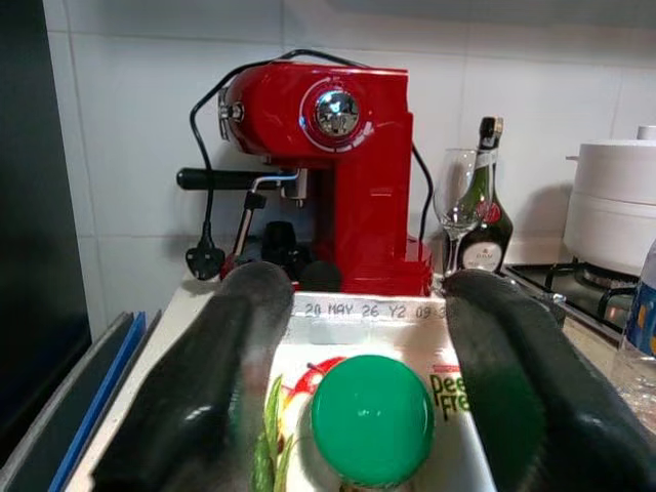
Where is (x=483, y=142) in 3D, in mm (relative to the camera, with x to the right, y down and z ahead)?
(211, -144, 575)

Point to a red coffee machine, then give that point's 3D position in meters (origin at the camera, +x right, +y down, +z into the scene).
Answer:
[338,174], at (0.008, -0.077, 0.447)

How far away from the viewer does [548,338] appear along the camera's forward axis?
6.6cm

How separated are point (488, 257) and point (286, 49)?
411 mm

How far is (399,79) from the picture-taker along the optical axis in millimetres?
422

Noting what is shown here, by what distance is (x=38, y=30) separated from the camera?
1.574ft

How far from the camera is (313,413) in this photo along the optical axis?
0.091 metres

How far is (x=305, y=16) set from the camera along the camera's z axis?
0.579m

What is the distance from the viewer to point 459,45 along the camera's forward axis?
0.626 m

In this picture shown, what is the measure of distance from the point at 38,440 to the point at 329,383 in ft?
1.325

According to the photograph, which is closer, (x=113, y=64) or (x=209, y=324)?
(x=209, y=324)

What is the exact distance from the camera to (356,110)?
420 mm

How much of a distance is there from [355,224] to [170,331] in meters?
0.229

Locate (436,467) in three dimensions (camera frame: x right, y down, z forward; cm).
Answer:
(2.3, 4.8, 9.0)

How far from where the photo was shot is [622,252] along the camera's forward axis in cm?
53.7

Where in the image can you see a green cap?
[370,417]

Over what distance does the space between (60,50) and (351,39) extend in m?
0.385

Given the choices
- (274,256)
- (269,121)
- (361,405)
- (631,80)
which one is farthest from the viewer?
(631,80)

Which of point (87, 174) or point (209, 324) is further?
point (87, 174)
